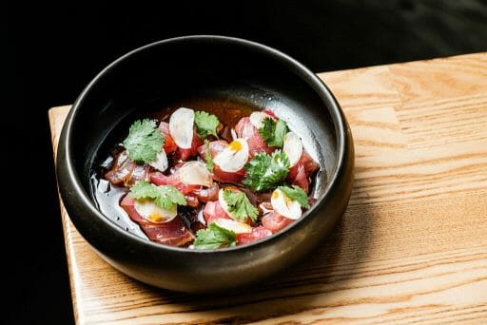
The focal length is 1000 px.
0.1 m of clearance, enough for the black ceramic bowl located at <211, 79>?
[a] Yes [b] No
b
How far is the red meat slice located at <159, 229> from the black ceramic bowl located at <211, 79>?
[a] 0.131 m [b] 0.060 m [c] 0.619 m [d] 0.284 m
a
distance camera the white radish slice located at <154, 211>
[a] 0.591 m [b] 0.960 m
a
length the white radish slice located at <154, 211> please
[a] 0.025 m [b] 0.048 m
a
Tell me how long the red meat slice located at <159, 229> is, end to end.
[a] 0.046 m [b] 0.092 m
a
